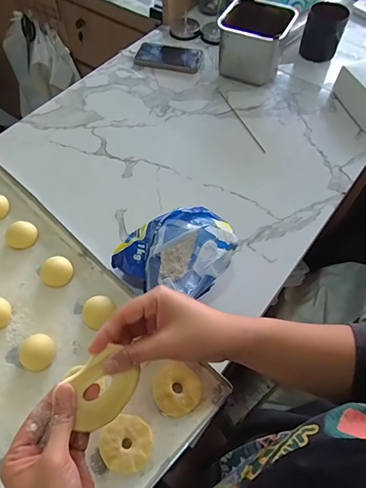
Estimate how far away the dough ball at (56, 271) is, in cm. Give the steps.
Edge pixels: (39, 272), (74, 272)
True span ≈ 5.2 cm
Span in the image = 74 − 39 = 35 px
Focal length ≈ 370 px
Distance = focal length × true span / span in the image = 370 × 5.2 / 35 = 55.0 cm
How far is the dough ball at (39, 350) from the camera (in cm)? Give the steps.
Edge pixels: (37, 333), (37, 372)
True span ≈ 5.2 cm
Span in the image = 372 − 333 = 39 px
Distance = focal length × true span / span in the image = 370 × 5.2 / 39 = 49.3 cm
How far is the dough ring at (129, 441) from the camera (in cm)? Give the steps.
Edge pixels: (125, 413), (125, 476)
True span ≈ 7.4 cm
Span in the image = 476 − 413 = 63 px
Distance = focal length × true span / span in the image = 370 × 7.4 / 63 = 43.5 cm
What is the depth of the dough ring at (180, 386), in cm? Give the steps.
Edge pixels: (177, 361), (177, 418)
True span ≈ 7.3 cm
Span in the image = 418 − 361 = 57 px
Distance = focal length × true span / span in the image = 370 × 7.3 / 57 = 47.4 cm
